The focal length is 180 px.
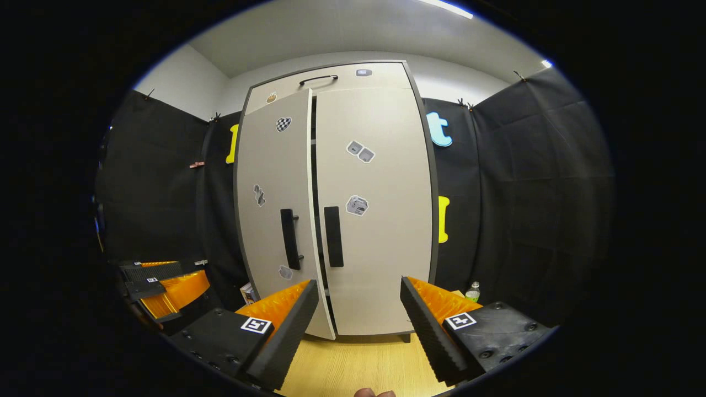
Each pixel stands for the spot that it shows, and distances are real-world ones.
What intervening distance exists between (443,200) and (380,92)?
33.91 inches

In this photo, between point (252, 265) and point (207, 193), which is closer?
point (252, 265)

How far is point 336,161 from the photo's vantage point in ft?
1.227

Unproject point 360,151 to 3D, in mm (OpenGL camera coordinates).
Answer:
(14, 128, -372)

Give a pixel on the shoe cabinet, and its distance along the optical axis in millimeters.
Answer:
(331, 193), 375 millimeters

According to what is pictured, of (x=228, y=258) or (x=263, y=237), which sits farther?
(x=228, y=258)

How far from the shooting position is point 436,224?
1.227 feet

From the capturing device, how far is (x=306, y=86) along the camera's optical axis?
39.2 centimetres

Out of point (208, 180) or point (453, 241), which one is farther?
point (453, 241)

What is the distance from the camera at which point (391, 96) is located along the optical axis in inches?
14.63

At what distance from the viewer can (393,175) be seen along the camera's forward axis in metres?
0.371

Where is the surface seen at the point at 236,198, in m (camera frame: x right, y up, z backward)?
(-0.309, 0.012, -0.395)

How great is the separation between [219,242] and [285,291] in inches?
41.16

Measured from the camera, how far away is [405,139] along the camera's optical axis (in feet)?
1.214

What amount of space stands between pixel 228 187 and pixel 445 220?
4.384 ft

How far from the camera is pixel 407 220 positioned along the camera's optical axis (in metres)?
0.372

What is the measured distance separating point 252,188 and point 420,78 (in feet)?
5.074

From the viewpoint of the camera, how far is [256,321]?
0.200ft
